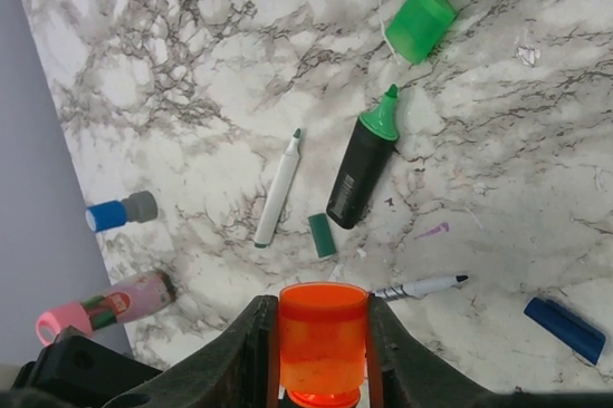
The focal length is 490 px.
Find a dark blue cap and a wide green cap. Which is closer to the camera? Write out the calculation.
Dark blue cap: pixel (106, 214), depth ≈ 47.9 cm
Wide green cap: pixel (425, 18), depth ≈ 23.6 cm
Comparison: 23.6 < 47.9
Closer to the camera: wide green cap
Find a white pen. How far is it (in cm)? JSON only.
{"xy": [277, 194], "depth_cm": 35.7}
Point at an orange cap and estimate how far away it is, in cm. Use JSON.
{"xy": [323, 308], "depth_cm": 13.9}
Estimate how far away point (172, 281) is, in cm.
54.3
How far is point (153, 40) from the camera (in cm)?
42.5
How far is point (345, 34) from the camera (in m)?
0.287
